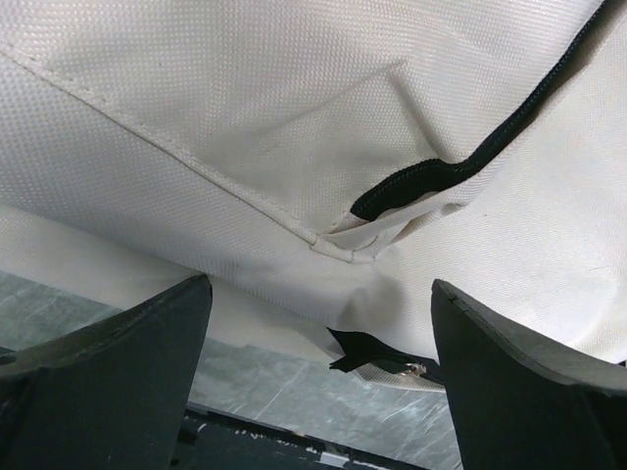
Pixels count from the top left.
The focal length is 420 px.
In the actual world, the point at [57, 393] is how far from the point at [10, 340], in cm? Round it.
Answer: The Euclidean distance from the point at [57, 393] to the point at [10, 340] measures 17 cm.
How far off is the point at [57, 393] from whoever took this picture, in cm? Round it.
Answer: The point at [57, 393] appears at a camera distance of 7 cm.
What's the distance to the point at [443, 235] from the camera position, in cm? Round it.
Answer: From the lens, the point at [443, 235] is about 17 cm away.
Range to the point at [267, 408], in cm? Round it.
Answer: Looking through the camera, the point at [267, 408] is about 28 cm away.
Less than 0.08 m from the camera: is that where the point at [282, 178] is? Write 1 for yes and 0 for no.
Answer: 0
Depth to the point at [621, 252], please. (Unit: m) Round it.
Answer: The camera is separated from the point at [621, 252] by 0.20 m.
